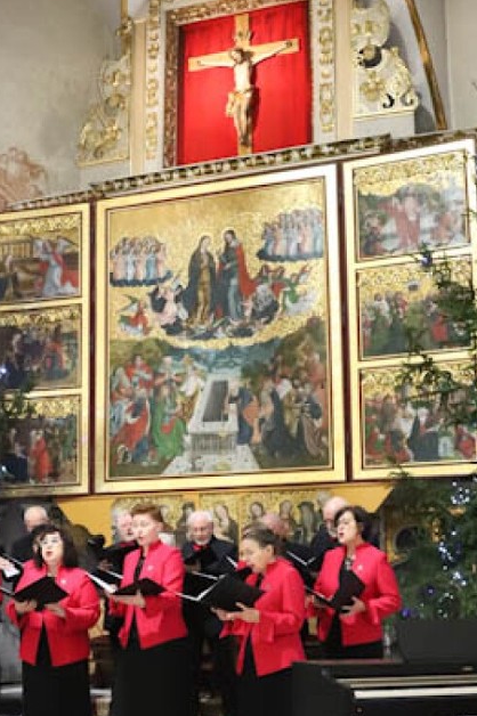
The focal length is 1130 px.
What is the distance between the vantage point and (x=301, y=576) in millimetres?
8134

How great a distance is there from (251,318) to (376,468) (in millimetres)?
2465

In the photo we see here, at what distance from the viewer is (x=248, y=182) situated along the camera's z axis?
14.1 m

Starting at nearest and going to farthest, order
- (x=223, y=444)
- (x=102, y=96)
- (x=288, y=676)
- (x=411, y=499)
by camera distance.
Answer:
(x=288, y=676), (x=411, y=499), (x=223, y=444), (x=102, y=96)

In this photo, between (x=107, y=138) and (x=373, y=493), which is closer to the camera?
(x=373, y=493)

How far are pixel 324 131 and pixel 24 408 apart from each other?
5.16m

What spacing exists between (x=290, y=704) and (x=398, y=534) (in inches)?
255

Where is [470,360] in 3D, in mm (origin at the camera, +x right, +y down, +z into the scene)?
(2247, 46, 11287)

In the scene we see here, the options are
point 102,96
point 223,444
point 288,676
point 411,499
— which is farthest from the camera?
point 102,96

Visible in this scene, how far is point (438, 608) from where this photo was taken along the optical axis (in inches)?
386

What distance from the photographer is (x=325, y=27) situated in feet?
50.5

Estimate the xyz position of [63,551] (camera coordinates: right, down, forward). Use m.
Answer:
(-1.17, 1.30, 7.47)

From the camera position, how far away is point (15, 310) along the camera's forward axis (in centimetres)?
1456

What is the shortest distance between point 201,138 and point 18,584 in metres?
9.26

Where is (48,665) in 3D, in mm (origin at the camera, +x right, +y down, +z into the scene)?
(-1262, 2045, 7322)

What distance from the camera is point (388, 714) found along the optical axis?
14.9 ft

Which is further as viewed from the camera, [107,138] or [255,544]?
[107,138]

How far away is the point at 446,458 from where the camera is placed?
40.1 ft

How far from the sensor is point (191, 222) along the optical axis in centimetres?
1425

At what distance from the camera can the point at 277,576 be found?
6.79 m

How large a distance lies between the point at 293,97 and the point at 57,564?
9.46m

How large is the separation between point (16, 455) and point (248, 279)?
141 inches
